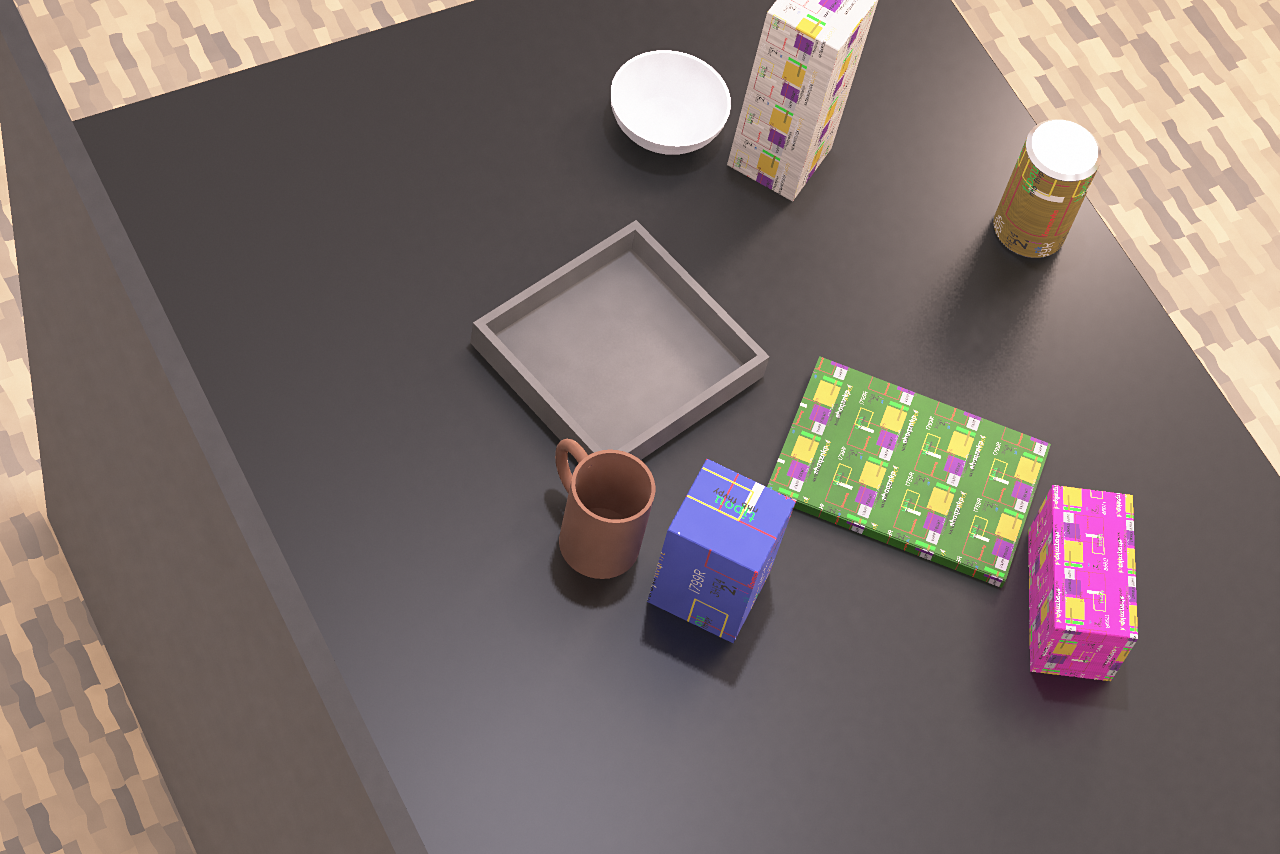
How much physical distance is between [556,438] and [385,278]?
20.9 centimetres

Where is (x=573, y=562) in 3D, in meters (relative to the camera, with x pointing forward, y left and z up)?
(2.115, 0.053, -0.108)

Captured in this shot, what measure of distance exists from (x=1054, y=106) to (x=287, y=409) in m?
1.47

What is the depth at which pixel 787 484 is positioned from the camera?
2.17 m

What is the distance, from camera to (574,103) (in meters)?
2.37

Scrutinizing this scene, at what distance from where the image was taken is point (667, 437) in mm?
2188

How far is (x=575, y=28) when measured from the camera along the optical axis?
7.920ft

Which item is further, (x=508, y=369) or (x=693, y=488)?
(x=508, y=369)

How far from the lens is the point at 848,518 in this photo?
216.6cm

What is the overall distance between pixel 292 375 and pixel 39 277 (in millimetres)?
311

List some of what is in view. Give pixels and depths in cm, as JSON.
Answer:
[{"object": "mug", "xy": [605, 497], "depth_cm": 213.5}, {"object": "can", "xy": [1047, 188], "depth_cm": 225.7}]

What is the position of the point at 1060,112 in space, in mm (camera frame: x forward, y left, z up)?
(3324, -528, 395)

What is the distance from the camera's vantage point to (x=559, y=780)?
2.02 meters

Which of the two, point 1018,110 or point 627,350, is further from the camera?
point 1018,110

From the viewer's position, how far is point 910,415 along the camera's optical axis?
222.7 cm

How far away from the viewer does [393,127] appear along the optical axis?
232.8cm

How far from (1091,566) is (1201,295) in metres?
1.18

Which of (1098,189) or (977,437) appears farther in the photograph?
(1098,189)
